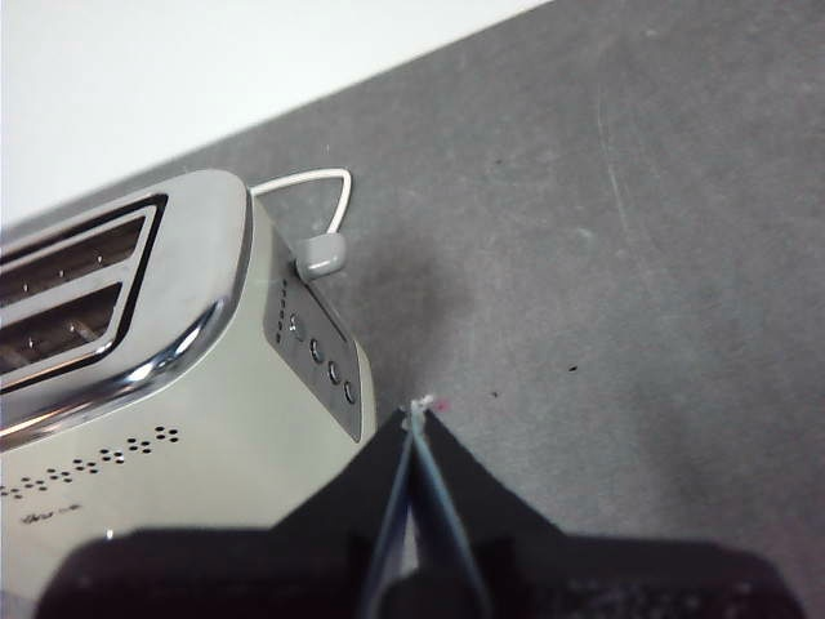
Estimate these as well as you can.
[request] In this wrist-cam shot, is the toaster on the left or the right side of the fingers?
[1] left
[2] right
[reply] [1]
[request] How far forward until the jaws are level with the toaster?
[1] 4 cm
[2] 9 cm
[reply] [2]
